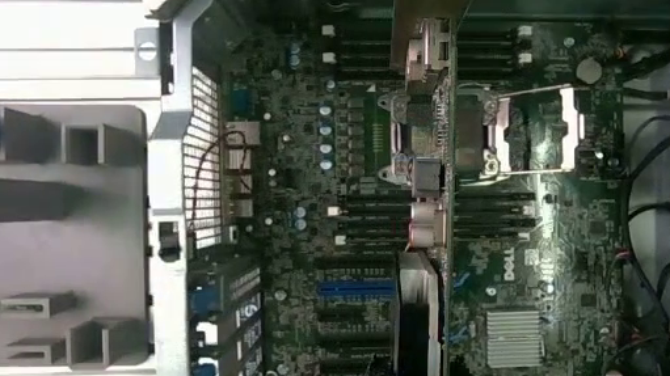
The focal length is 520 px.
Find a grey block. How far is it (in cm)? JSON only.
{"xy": [4, 199], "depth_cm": 33.6}
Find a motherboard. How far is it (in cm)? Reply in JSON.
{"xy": [321, 208], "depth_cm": 40.0}
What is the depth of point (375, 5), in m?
0.377
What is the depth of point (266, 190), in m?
0.396
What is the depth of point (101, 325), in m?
0.397
